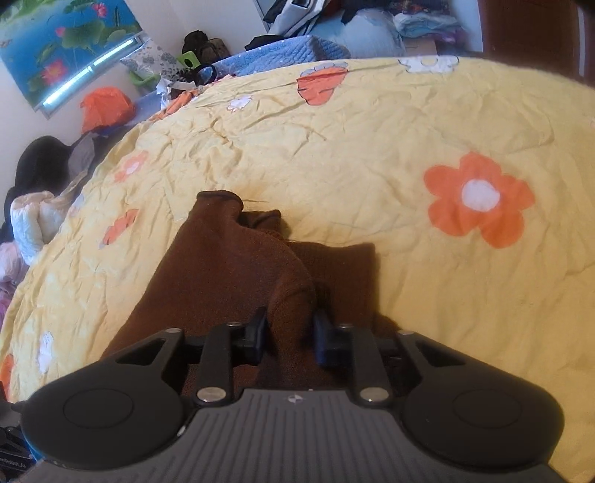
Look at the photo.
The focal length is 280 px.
distance camera to point x=517, y=131: 7.7 inches.
closer to camera (the quilt at x=372, y=156 vs the brown garment at x=222, y=268): The brown garment.
farther from camera (point x=439, y=227 vs the orange bag at x=106, y=108): The orange bag at x=106, y=108.
point x=470, y=119 range from camera: 9.0 inches.
point x=376, y=17 depth beyond point x=138, y=334: 39.5 inches.
point x=380, y=189 depth (from camera): 8.5 inches.
point x=421, y=132 camera depth: 9.5 inches.
line length point x=376, y=17 to the brown garment at x=222, y=268: 70.6 inches.
